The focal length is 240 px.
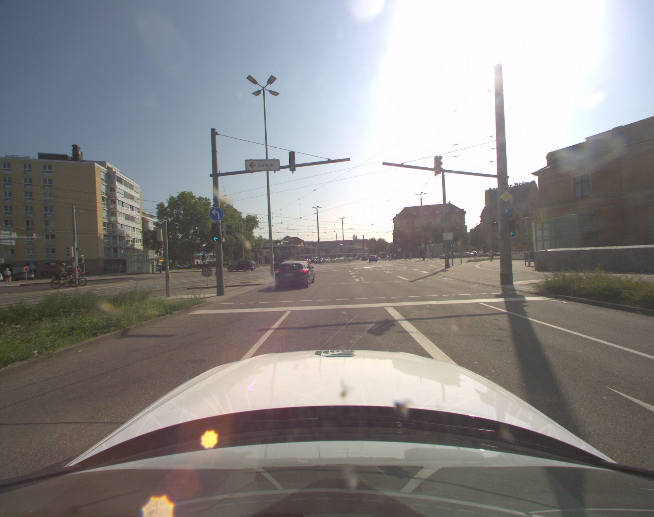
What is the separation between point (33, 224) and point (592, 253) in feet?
264

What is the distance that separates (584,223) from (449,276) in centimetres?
1419

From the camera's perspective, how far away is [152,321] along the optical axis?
5.92m

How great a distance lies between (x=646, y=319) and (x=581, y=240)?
69.2 ft

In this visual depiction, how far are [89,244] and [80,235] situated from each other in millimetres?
2327

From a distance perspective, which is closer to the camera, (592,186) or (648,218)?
(648,218)

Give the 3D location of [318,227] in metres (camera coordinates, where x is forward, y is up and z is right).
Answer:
(59.66, 7.10, -3.30)

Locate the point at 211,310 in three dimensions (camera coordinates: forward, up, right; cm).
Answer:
(755, -163, -371)

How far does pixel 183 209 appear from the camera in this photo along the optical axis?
62587 mm

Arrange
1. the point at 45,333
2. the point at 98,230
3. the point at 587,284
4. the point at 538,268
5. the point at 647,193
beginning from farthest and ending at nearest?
the point at 98,230
the point at 647,193
the point at 538,268
the point at 587,284
the point at 45,333

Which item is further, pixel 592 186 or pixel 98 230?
pixel 98 230

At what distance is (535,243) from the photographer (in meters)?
24.0

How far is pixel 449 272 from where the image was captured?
21.3m

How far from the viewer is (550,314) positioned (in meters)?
6.24

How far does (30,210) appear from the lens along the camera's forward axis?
47451 mm

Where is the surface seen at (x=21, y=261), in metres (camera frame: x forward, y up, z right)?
(46.83, -0.91, -59.33)

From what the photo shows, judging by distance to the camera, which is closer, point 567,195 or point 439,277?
point 439,277

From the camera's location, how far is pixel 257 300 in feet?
30.7

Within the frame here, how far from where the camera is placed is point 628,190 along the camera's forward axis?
2383 centimetres

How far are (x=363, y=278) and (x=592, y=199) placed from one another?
93.5 feet

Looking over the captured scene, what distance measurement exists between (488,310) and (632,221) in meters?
30.5

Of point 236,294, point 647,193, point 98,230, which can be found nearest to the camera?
point 236,294

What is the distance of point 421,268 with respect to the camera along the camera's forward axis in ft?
90.5
